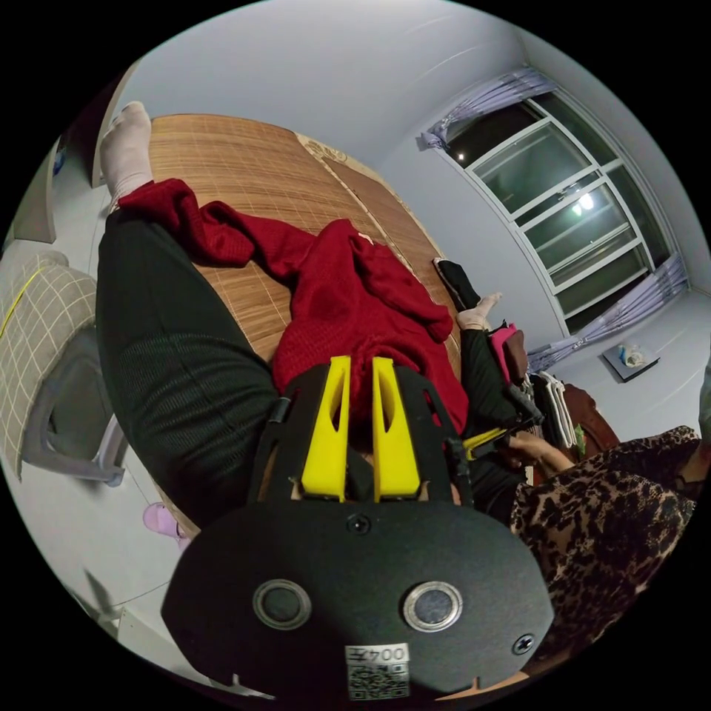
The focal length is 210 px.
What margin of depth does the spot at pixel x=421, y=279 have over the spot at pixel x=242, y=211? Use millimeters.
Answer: The additional distance from the camera to the spot at pixel x=421, y=279, beyond the spot at pixel x=242, y=211, is 470 millimetres.
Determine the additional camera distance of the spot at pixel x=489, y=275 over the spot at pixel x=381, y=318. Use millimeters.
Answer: The distance from the camera to the spot at pixel x=489, y=275 exceeds that to the spot at pixel x=381, y=318 by 1316 millimetres.
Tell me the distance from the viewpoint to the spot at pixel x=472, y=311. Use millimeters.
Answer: The camera is separated from the spot at pixel x=472, y=311 by 894 millimetres.
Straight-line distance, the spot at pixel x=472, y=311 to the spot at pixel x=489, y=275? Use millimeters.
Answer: A straight line from the spot at pixel x=472, y=311 to the spot at pixel x=489, y=275 would be 1401 millimetres long.
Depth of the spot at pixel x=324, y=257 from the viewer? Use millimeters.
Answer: The spot at pixel x=324, y=257 has a depth from the camera of 433 millimetres.
